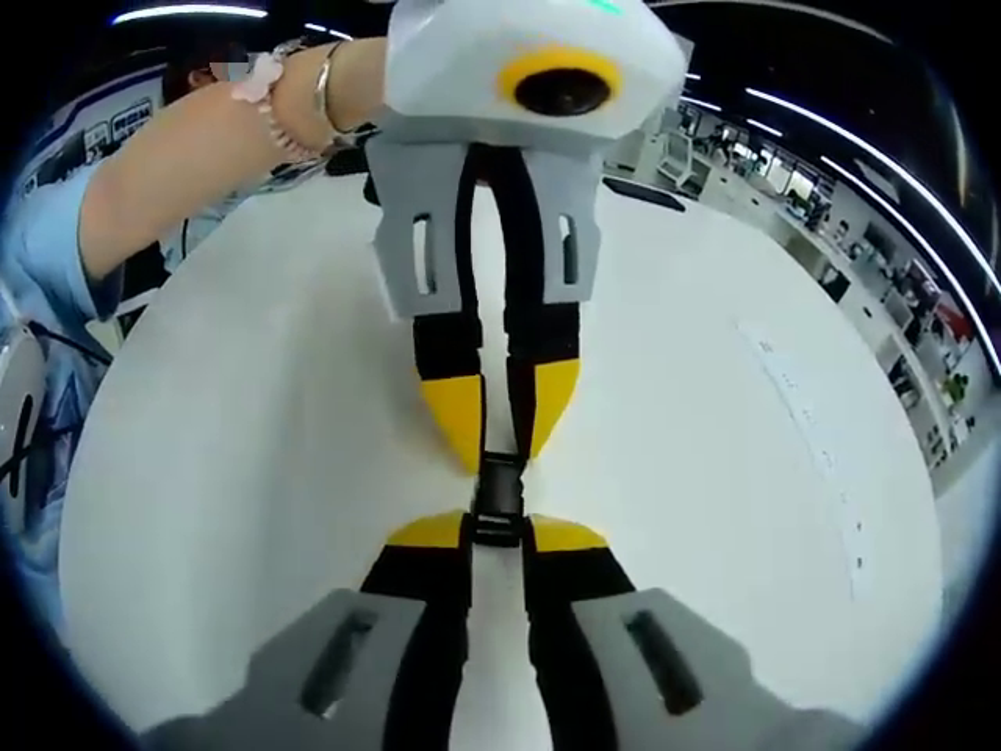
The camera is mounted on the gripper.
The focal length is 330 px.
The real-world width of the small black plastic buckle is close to 2.0cm.
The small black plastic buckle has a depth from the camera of 12.8cm.
